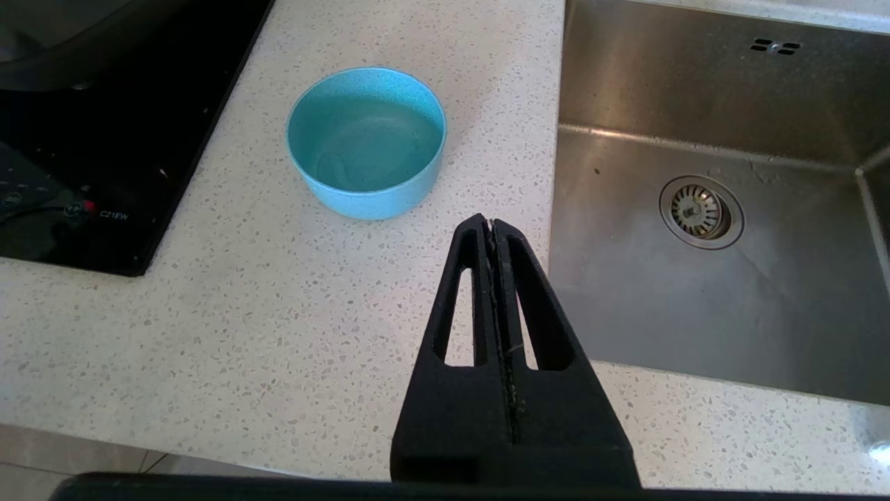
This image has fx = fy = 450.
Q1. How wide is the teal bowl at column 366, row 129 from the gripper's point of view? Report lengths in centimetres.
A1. Something like 12.3 cm.

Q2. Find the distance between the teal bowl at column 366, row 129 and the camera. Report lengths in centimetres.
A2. Around 38.4 cm.

